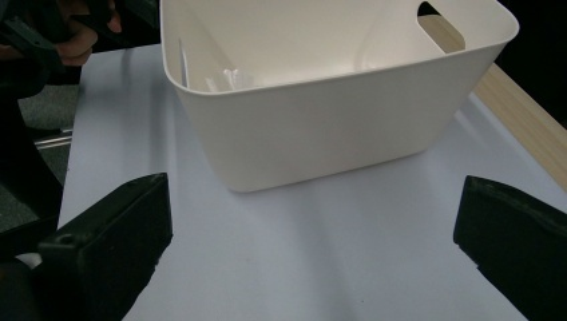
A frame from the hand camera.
(1) Is it the case that the surface at (64,158) is closer to the camera than the bin located at (320,126)? Answer in JSON.
Solution: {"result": false}
(2) Please report the distance between the lens and the surface at (552,270). Measure in inches. Answer in JSON.
Solution: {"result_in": 2.4}
(3) From the camera, how far is the surface at (236,298) in inches? Answer in JSON.
Solution: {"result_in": 9.7}
